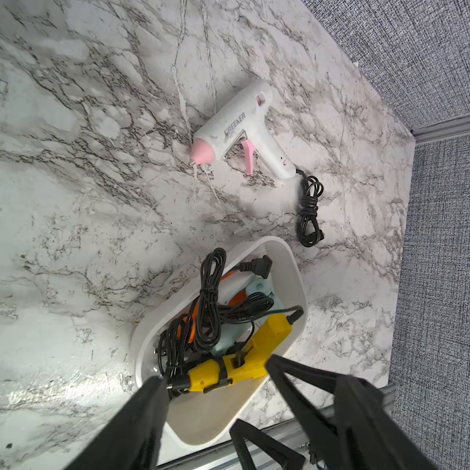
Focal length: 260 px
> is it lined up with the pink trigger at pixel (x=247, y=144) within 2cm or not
no
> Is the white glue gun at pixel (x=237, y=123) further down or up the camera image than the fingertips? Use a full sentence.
In the camera image, the white glue gun at pixel (x=237, y=123) appears further up.
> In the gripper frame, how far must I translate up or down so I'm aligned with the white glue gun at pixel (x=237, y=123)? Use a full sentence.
Looking through the wrist camera, the vertical separation between the gripper's forward line and the white glue gun at pixel (x=237, y=123) is 6.1cm up.
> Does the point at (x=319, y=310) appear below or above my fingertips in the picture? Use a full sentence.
The point at (x=319, y=310) appears above the fingertips in the picture.
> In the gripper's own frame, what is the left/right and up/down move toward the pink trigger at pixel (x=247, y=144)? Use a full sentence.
The alignment correction needed for the pink trigger at pixel (x=247, y=144) in the tool frame is 0.2cm right and 3.3cm up.
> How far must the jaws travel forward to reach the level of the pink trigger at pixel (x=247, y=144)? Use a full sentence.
The approach depth from the fingertips to the pink trigger at pixel (x=247, y=144) is about 32.5cm.
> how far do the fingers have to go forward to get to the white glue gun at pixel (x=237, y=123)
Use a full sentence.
To be level with the white glue gun at pixel (x=237, y=123), the gripper must still advance 29.9cm.
